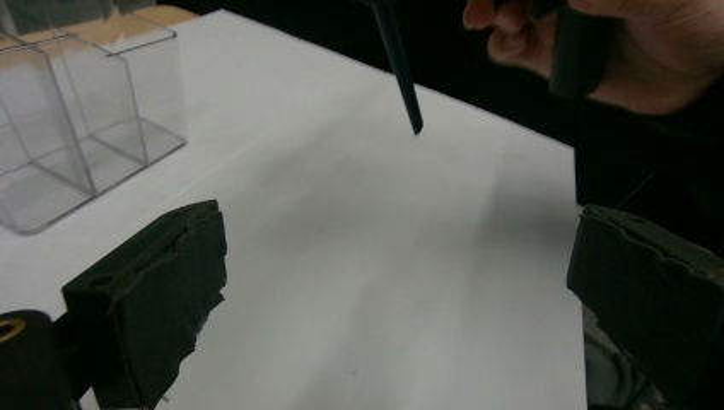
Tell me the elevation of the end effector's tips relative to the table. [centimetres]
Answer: 11.5 cm
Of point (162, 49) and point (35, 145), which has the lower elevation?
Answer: point (35, 145)
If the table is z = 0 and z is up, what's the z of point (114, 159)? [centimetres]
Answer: 2.0 cm
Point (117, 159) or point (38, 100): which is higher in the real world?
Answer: point (38, 100)
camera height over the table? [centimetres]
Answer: 19.5 cm
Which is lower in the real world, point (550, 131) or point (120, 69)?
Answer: point (550, 131)
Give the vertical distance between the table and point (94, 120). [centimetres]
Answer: 5.3 cm
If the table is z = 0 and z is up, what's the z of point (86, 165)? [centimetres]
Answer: 2.7 cm
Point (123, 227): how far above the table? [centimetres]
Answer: 0.0 cm
